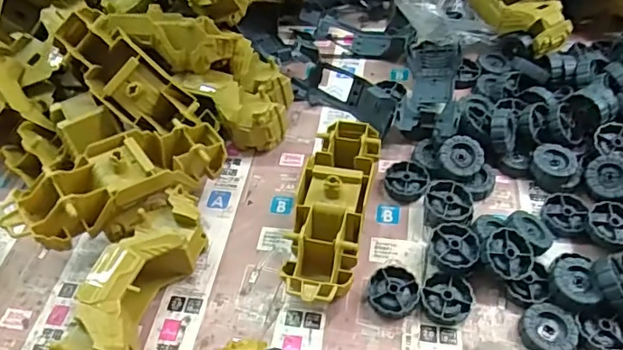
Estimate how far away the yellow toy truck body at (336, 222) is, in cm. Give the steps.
Edges: (348, 121), (309, 302)
Real span ≈ 15.2 cm
Span in the image = sqrt((348 - 309)^2 + (302 - 121)^2) = 185 px
Focal length ≈ 520 px
Distance from the camera = focal length * real span / span in the image = 520 * 15.2 / 185 = 42.7 cm
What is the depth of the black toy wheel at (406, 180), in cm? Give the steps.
Edges: (383, 182), (429, 182)
Real span ≈ 4.2 cm
Span in the image = 429 - 383 = 46 px
Distance from the camera = focal length * real span / span in the image = 520 * 4.2 / 46 = 47.5 cm
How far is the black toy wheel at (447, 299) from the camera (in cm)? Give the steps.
Edges: (420, 298), (474, 298)
Real span ≈ 4.1 cm
Span in the image = 474 - 420 = 54 px
Distance from the camera = focal length * real span / span in the image = 520 * 4.1 / 54 = 39.5 cm
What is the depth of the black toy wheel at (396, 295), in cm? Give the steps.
Edges: (366, 292), (419, 292)
Real span ≈ 4.1 cm
Span in the image = 419 - 366 = 53 px
Distance from the camera = focal length * real span / span in the image = 520 * 4.1 / 53 = 40.2 cm
